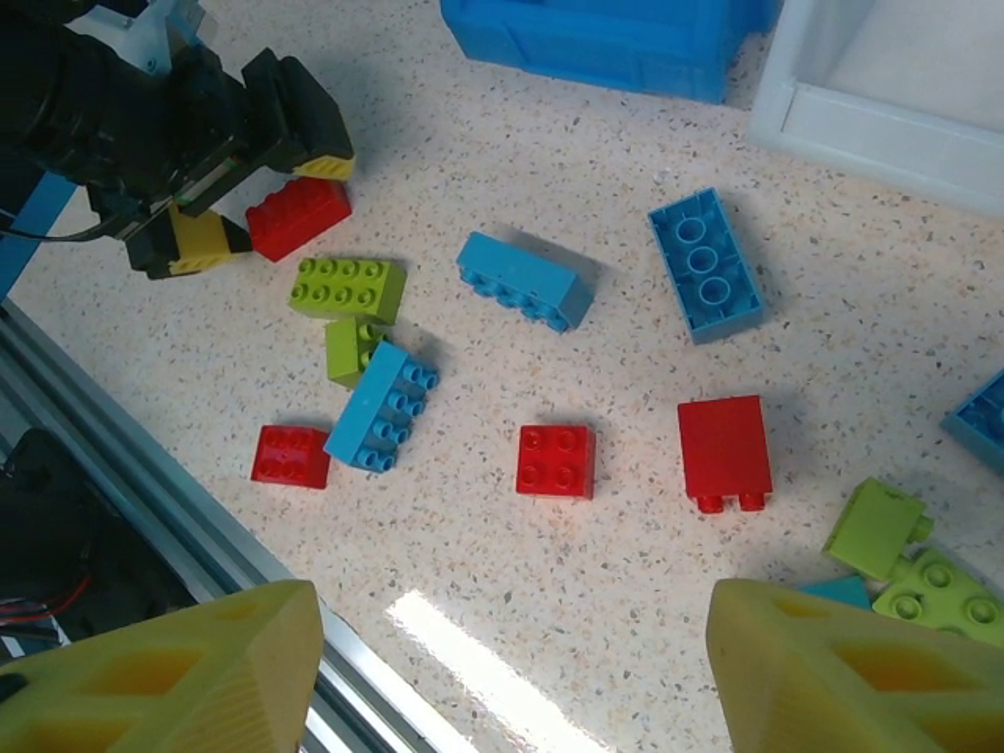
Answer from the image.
From which side of the photo should a sideways-moving cover start so that the red lego at pixel <723, 438> stays visible longer than the lime green brick at pixel <883, 518>, right or left?
Right.
Asked to hand over the left-hand one of the two as seen in the picture, which would you give, the red lego at pixel <723, 438> or the blue lego at pixel <504, 273>?
The blue lego.
Would a coin placed midway between the blue lego at pixel <504, 273> and the lime green brick at pixel <883, 518> be on the left of the lime green brick at pixel <883, 518> in the photo?
Yes.
